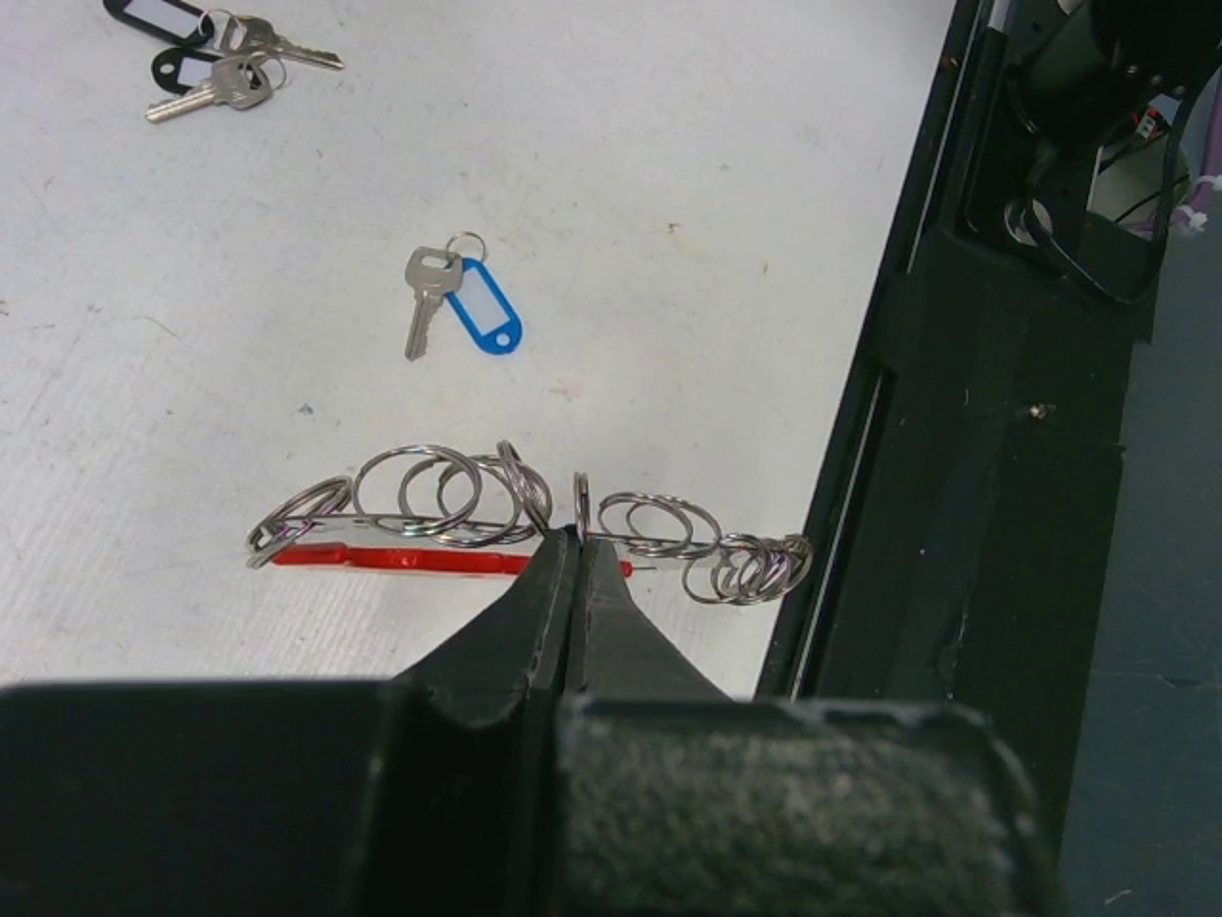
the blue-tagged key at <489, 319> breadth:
0.8 inches
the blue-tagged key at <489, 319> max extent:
1.6 inches
